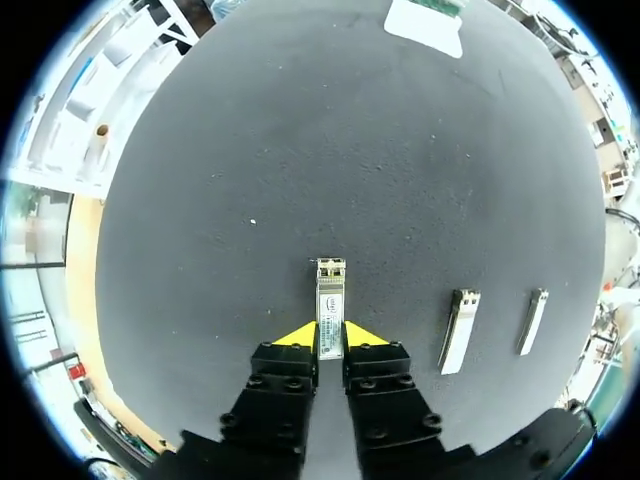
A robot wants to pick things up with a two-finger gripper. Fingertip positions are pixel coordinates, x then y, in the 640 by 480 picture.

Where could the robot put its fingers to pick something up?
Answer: [[432, 334], [477, 331]]

